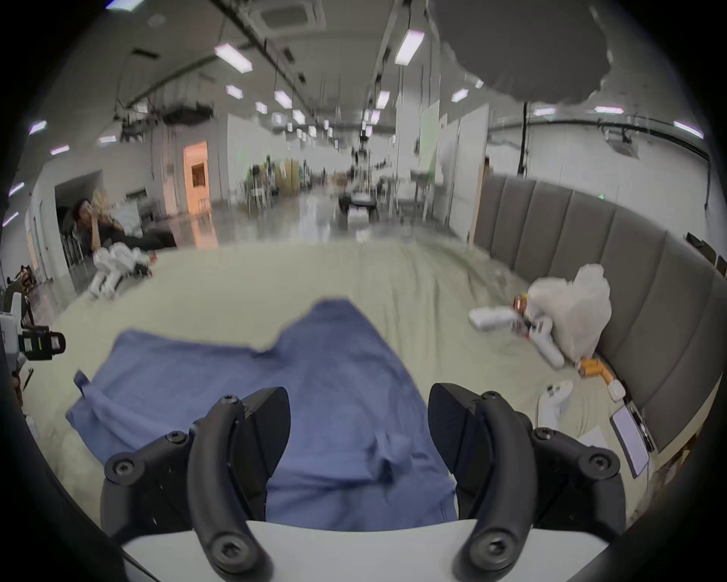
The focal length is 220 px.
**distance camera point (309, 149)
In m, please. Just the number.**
5.712

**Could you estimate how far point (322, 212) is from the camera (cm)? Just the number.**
413.8

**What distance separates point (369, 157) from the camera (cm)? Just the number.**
338.7

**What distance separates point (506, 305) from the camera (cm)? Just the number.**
49.0

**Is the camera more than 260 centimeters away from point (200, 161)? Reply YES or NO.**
YES

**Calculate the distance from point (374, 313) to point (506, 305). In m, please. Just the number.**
0.355

